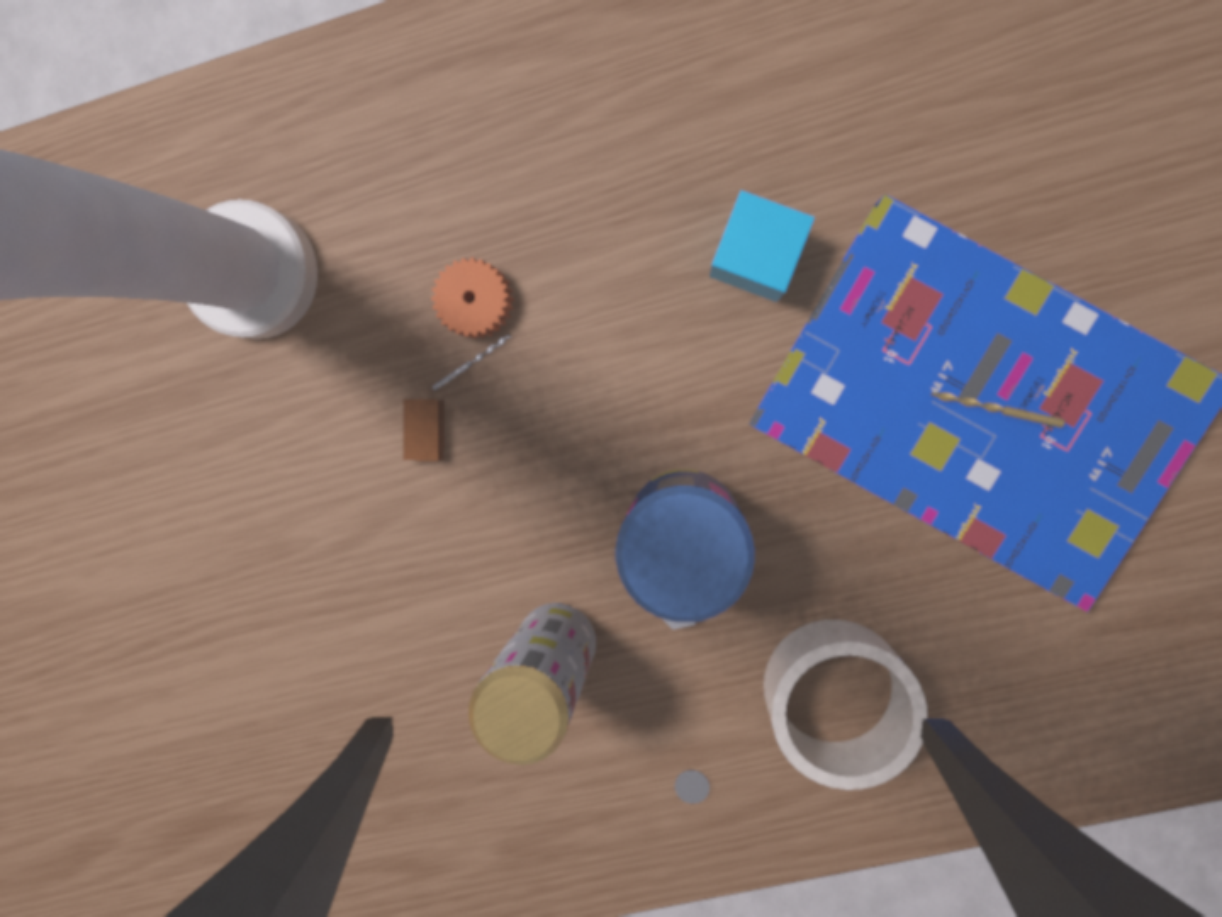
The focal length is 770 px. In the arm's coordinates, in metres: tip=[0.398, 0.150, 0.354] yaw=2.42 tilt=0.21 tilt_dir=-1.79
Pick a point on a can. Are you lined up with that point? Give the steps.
Can: at (684, 547)
Going straight down, the gripper lands at: (674, 518)
Error right in the picture ≈ 0.006 m
Error up in the picture ≈ -0.016 m
Picture right, in the arm's axes = (cos(yaw), sin(yaw)) = (cos(2.42), sin(2.42)) = (-0.751, 0.661)
Picture up, in the arm's axes = (-sin(yaw), cos(yaw)) = (-0.661, -0.751)
Move = error right × picture right + error up × picture up = 0.006 × (-0.751, 0.661) + (-0.016) × (-0.661, -0.751) = (0.006, 0.016) m
Target = tip + move = (0.398, 0.150) + (0.006, 0.016) = (0.404, 0.166) m
Length of the move = √(0.006² + 0.016²) = 0.017 m
Lined up (within 0.02 m)? 0.017 < 0.02, so yes
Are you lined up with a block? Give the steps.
Block: at (761, 247)
Going straight down, the gripper lands at: (674, 518)
Error right in the picture ≈ 0.049 m
Error up in the picture ≈ 0.152 m
Picture right, in the arm's axes = (cos(yaw), sin(yaw)) = (cos(2.42), sin(2.42)) = (-0.751, 0.661)
Picture up, in the arm's axes = (-sin(yaw), cos(yaw)) = (-0.661, -0.751)
Move = error right × picture right + error up × picture up = 0.049 × (-0.751, 0.661) + 0.152 × (-0.661, -0.751) = (-0.137, -0.082) m
Target = tip + move = (0.398, 0.150) + (-0.137, -0.082) = (0.261, 0.068) m
Length of the move = √((-0.137)² + (-0.082)²) = 0.160 m
Lined up (within 0.02 m)? 0.160 ≥ 0.02, so no
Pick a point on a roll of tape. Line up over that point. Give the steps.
Roll of tape: at (866, 749)
Going straight down, the gripper lands at: (674, 518)
Error right in the picture ≈ 0.124 m
Error up in the picture ≈ -0.162 m
Picture right, in the arm's axes = (cos(yaw), sin(yaw)) = (cos(2.42), sin(2.42)) = (-0.751, 0.661)
Picture up, in the arm's axes = (-sin(yaw), cos(yaw)) = (-0.661, -0.751)
Move = error right × picture right + error up × picture up = 0.124 × (-0.751, 0.661) + (-0.162) × (-0.661, -0.751) = (0.014, 0.204) m
Target = tip + move = (0.398, 0.150) + (0.014, 0.204) = (0.412, 0.354) m
Length of the move = √(0.014² + 0.204²) = 0.204 m
Lined up before the move (within 0.02 m)? 0.204 ≥ 0.02, so no
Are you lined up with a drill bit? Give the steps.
Drill bit: at (469, 364)
Going straight down, the gripper lands at: (674, 518)
Error right in the picture ≈ -0.140 m
Error up in the picture ≈ 0.085 m
Picture right, in the arm's axes = (cos(yaw), sin(yaw)) = (cos(2.42), sin(2.42)) = (-0.751, 0.661)
Picture up, in the arm's axes = (-sin(yaw), cos(yaw)) = (-0.661, -0.751)
Move = error right × picture right + error up × picture up = -0.140 × (-0.751, 0.661) + 0.085 × (-0.661, -0.751) = (0.049, -0.156) m
Target = tip + move = (0.398, 0.150) + (0.049, -0.156) = (0.447, -0.006) m
Length of the move = √(0.049² + (-0.156)²) = 0.164 m
Lined up (within 0.02 m)? 0.164 ≥ 0.02, so no
